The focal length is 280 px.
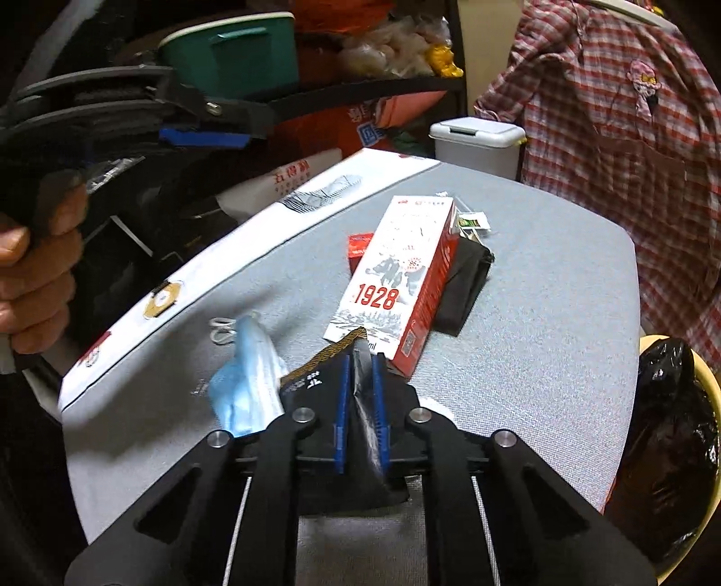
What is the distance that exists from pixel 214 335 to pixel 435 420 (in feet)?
0.689

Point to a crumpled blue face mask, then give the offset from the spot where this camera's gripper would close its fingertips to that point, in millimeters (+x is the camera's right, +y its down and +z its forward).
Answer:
[245,374], offset (-72, 12, 27)

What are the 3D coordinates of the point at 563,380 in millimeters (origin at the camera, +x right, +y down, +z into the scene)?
(138, 57, 145)

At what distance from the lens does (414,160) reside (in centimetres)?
44.1

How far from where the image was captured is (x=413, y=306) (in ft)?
0.480

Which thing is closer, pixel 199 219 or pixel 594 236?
pixel 594 236

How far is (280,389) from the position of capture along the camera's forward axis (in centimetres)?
15.3

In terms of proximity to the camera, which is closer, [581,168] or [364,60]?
[364,60]

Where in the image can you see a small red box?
[360,248]

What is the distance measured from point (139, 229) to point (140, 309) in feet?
0.724

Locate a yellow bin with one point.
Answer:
(703, 374)

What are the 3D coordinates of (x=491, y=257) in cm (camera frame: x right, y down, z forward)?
(10.6, -3.1, 20.5)

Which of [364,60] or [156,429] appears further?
[364,60]

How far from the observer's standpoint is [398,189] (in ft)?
1.193

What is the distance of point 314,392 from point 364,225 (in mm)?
248

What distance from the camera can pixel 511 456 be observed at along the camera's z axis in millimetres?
56

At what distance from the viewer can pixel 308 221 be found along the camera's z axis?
0.330m

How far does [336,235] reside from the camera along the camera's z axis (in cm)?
30.2

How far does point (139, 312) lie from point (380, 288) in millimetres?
297

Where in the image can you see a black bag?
[667,441]

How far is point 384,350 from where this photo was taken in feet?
0.457

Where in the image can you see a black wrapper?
(315, 383)
